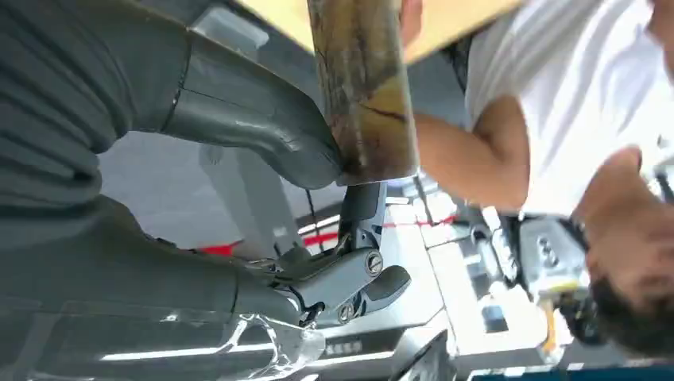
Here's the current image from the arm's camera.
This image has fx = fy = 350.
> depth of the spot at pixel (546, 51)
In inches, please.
23.2 in
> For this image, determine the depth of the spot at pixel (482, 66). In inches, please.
26.9 in
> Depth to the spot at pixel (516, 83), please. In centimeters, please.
61.1 cm
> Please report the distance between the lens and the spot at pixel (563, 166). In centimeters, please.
61.6 cm
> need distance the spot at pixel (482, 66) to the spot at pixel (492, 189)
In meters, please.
0.254 m
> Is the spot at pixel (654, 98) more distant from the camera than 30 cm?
yes
